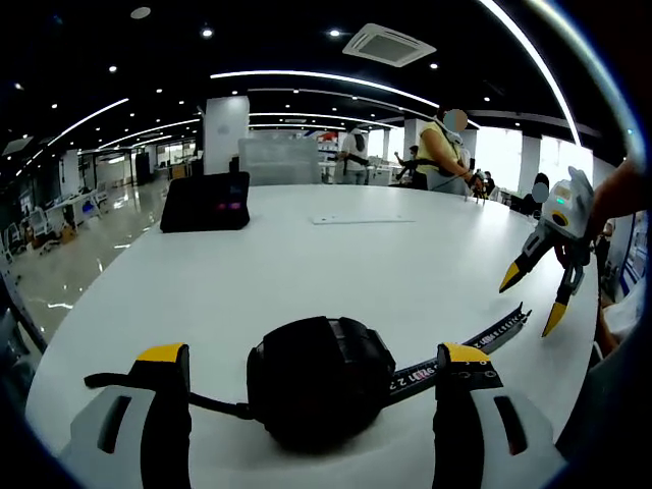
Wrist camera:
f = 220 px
Check whether the distance from the camera to pixel <492, 251> is below 28 centimeters.
=> No
In terms of distance from the camera, by what margin does pixel <339, 106> exceed pixel <384, 261>? No need to be exact.
=> 507 centimeters
Can you tell me whether pixel <451, 195> or pixel <324, 75> is closer to the camera?
=> Pixel <451, 195>
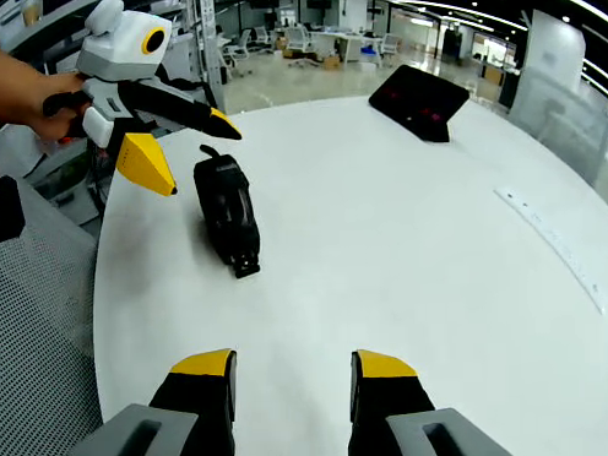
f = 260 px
Check whether the distance from the camera to pixel <147, 300> is below 40 centimeters.
=> Yes
In terms of distance from the camera, by what margin does pixel <337, 30> exceed pixel <457, 191>? No need to be exact.
=> 364 centimeters
Can you tell me whether pixel <180, 80> or pixel <237, 318> is closer to the camera?
=> Pixel <237, 318>
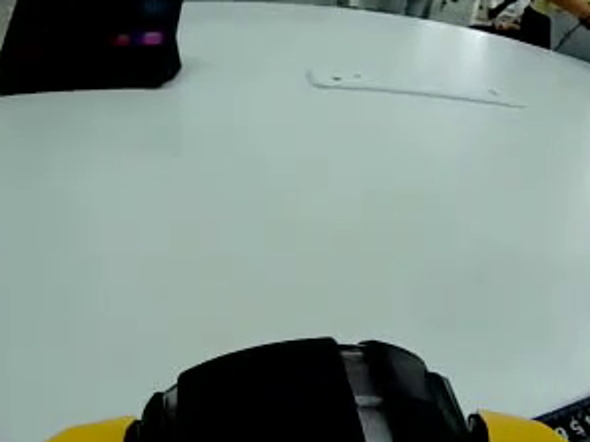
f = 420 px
Check whether the distance from the camera to pixel <264, 225> is below 10 centimeters.
=> No
In terms of distance from the camera, by what margin does pixel <188, 124> exceed pixel <152, 365>? No need to be exact.
=> 19 centimeters
Can you tell me whether pixel <503, 271> or pixel <116, 399> is closer to the camera?
=> Pixel <116, 399>
